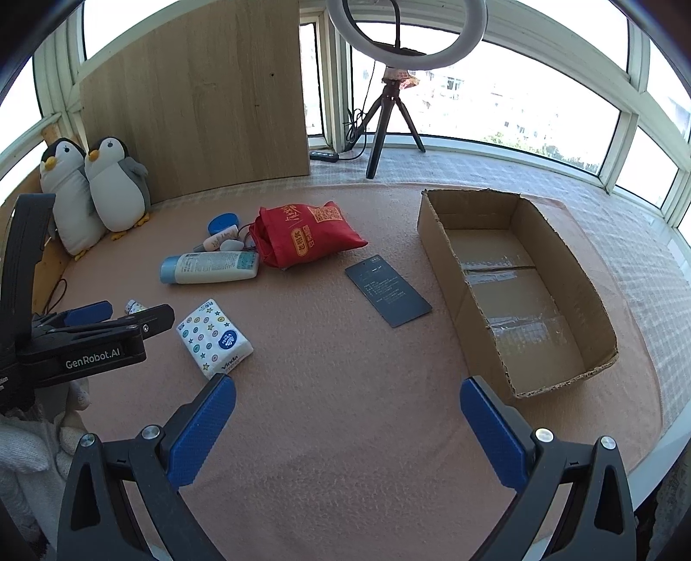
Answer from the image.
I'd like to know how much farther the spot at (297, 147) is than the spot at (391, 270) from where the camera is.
approx. 113 millimeters
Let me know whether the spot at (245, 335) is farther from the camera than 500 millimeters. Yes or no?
no
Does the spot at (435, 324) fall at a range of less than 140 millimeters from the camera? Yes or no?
no
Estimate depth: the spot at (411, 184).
approx. 426 millimeters
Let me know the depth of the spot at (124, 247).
approx. 380 millimeters
